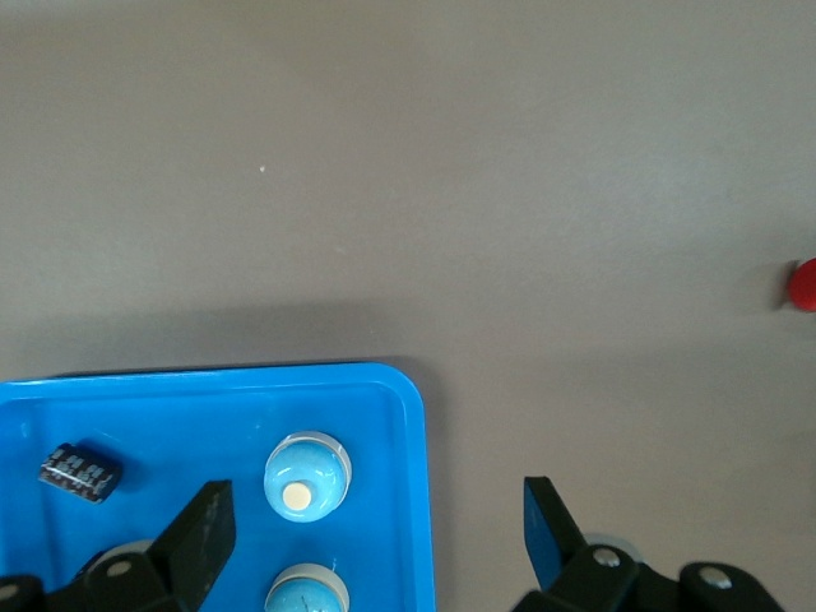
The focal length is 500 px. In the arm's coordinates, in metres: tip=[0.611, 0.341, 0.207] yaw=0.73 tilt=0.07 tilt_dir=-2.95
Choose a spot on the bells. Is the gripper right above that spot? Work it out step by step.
Bells: pixel (306, 476)
Going straight down, the gripper lands at: (410, 364)
Gap right in the image ≈ -0.072 m
Gap up in the image ≈ -0.071 m
Image right, in the arm's axes = (cos(yaw), sin(yaw)) = (cos(0.73), sin(0.73)) = (0.745, 0.667)
Image up, in the arm's axes = (-sin(yaw), cos(yaw)) = (-0.667, 0.745)
Move = gap right * image right + gap up * image up = -0.072 * (0.745, 0.667) + (-0.071) * (-0.667, 0.745) = (-0.006, -0.101) m
Target = tip + move = (0.611, 0.341) + (-0.006, -0.101) = (0.605, 0.240) m
Distance to move = sqrt((-0.006)^2 + (-0.101)^2) = 0.101 m
Lined up (within 0.02 m)? 0.101 >= 0.02, so no
